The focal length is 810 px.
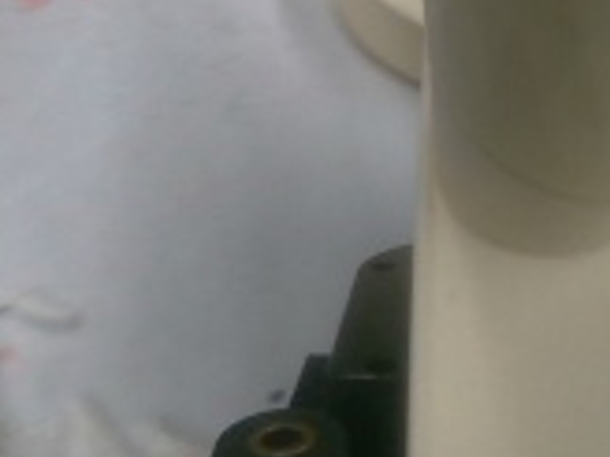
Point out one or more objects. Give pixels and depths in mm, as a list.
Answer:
- small brush (570,406): 73 mm

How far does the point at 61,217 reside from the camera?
158mm

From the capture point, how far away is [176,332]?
0.148m

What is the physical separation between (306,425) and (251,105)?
0.114m

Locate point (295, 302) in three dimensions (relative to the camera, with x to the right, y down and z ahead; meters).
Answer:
(-0.001, 0.014, 0.155)

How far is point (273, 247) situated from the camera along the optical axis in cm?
16.1

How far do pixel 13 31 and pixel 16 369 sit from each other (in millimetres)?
75

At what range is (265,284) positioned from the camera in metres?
0.156

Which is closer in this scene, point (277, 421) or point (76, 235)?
point (277, 421)

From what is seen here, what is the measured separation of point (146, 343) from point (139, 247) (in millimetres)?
20

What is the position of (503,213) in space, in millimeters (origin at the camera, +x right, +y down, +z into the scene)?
(22, -2, 88)

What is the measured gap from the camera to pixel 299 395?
87mm

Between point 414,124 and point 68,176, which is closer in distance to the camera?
point 68,176

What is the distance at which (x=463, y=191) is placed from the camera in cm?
9.1

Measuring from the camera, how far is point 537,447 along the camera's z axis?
0.071 m

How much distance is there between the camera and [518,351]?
78 millimetres

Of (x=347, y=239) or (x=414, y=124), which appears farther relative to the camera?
(x=414, y=124)

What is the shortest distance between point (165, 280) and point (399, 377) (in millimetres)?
78
